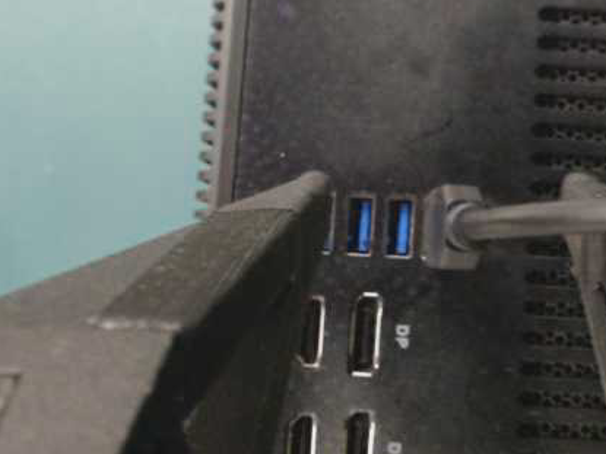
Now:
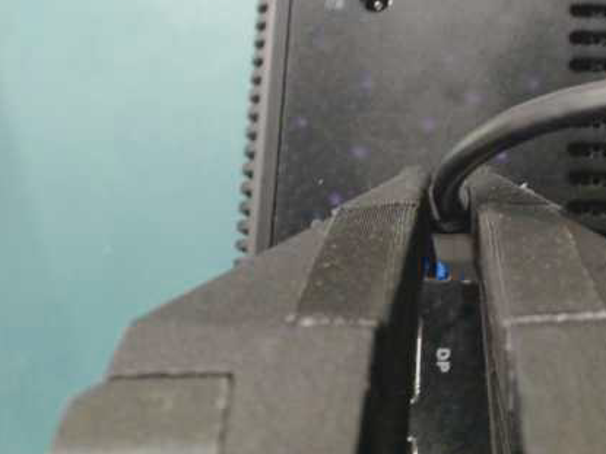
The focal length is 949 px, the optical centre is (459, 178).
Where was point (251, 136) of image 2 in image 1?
[210, 102]
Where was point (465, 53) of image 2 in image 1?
[432, 25]
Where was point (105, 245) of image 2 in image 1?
[47, 166]
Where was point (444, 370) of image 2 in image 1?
[403, 346]
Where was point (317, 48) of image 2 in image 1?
[280, 14]
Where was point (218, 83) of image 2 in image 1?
[164, 1]
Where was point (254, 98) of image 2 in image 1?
[213, 62]
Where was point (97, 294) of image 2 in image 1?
[39, 215]
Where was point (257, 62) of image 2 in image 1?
[216, 24]
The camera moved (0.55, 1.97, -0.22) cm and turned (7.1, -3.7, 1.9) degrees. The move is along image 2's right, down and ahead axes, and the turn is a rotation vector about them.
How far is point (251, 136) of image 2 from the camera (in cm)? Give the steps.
In image 1: (210, 102)
Lens distortion: small
Corrected for the turn = (210, 102) rotated by (-7.1, 3.7, -1.9) degrees = (275, 227)
Parallax in y = 227 - 136 = 91 px
Pixels from centre = 227 - 178 = 49 px
Depth = (focal length * move down - pixels from centre * move ahead) / parallax = (949 * 1.97 - 49 * (-0.22)) / 91 = (1869.53 - (-10.78)) / 91 = 1880.31 / 91 = 20.7 cm
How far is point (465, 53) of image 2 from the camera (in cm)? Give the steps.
In image 1: (432, 25)
Lens distortion: small
Corrected for the turn = (432, 25) rotated by (-7.1, 3.7, -1.9) degrees = (490, 144)
Parallax in y = 144 - 53 = 91 px
Pixels from centre = 144 - 178 = -34 px
Depth = (focal length * move down - pixels from centre * move ahead) / parallax = (949 * 1.97 - (-34) * (-0.22)) / 91 = (1869.53 - 7.48) / 91 = 1862.05 / 91 = 20.5 cm
